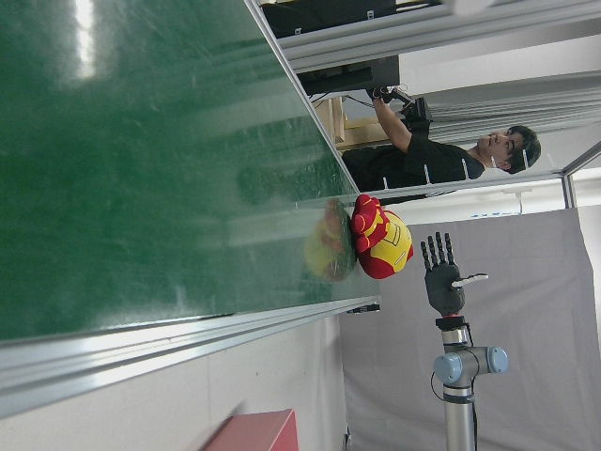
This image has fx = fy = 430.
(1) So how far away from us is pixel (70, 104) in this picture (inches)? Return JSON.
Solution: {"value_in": 5.9}
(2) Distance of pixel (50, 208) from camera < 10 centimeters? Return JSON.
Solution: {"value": false}
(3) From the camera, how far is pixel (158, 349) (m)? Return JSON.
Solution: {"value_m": 0.186}
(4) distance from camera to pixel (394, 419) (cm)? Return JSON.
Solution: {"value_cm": 168.6}
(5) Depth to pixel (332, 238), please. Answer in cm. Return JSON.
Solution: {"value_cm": 68.2}
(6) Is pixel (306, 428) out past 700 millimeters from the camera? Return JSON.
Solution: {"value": true}
